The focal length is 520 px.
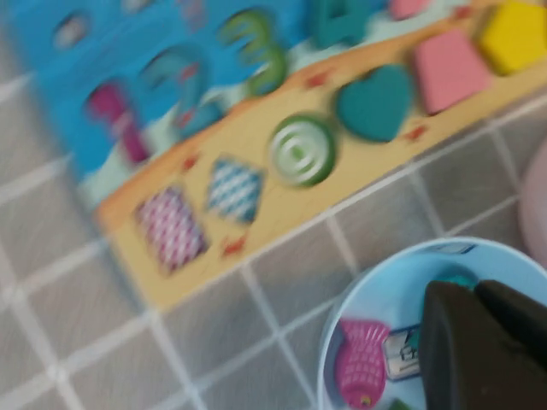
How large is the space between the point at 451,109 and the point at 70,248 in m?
0.192

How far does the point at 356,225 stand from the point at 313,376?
0.076 metres

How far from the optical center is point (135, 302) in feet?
0.785

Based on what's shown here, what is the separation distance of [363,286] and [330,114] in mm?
84

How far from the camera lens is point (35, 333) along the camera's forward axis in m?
0.233

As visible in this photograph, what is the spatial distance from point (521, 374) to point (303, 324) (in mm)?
183

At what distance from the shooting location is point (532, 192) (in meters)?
0.257

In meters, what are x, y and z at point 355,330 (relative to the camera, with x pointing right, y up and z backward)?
(0.038, -0.057, -0.248)

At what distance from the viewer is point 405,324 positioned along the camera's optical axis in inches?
10.14

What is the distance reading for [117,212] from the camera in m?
0.237

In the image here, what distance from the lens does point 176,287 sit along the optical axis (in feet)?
0.788

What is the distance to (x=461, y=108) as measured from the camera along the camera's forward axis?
0.257 metres

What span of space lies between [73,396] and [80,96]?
135 millimetres

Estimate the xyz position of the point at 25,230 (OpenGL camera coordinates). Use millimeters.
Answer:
(-111, -9, -234)

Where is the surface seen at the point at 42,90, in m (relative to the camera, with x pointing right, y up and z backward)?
(-0.105, 0.054, -0.236)

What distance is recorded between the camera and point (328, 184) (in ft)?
0.823

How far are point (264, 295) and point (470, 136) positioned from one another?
13.1cm

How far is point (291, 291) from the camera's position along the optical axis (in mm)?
251
